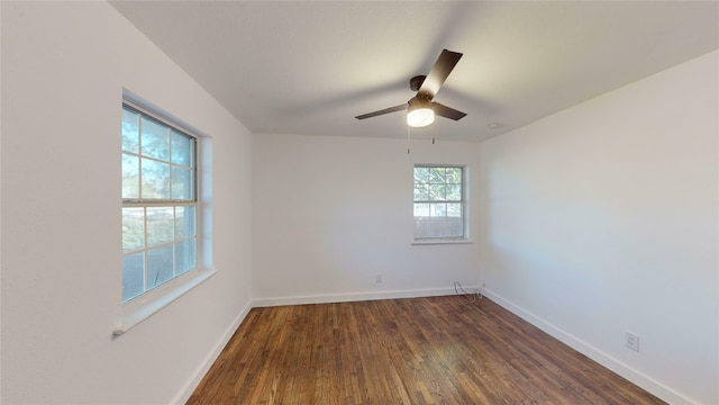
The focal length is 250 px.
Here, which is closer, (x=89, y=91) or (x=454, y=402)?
(x=89, y=91)

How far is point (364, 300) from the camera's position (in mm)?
3549

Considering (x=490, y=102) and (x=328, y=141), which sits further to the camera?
(x=328, y=141)

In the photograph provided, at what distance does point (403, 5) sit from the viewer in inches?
46.0

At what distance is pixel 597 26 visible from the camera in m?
1.32

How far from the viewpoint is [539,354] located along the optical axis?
2.31m

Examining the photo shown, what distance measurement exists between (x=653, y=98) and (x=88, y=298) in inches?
141

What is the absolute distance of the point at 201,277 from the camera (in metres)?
2.02

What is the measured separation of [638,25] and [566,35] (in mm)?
323

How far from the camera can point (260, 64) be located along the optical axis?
5.49ft

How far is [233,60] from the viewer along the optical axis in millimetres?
1619

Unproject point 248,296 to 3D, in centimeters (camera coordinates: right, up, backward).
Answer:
(-142, -120, -325)

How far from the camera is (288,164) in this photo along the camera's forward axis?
3.44 metres

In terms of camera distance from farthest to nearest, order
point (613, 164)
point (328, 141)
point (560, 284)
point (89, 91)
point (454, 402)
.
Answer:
point (328, 141), point (560, 284), point (613, 164), point (454, 402), point (89, 91)

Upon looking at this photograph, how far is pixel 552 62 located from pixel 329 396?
2730 millimetres

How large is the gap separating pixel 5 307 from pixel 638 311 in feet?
11.4

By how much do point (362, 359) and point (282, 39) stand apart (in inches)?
97.3

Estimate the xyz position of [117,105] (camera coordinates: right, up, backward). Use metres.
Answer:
(-1.17, 0.47, -1.23)

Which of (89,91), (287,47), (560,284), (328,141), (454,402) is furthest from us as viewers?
(328,141)

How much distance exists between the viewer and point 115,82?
47.6 inches

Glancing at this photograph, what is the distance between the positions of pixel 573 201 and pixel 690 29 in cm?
147

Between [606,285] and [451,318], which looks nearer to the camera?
[606,285]

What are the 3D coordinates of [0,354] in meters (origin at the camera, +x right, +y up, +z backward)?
(-1.09, -0.46, -0.77)
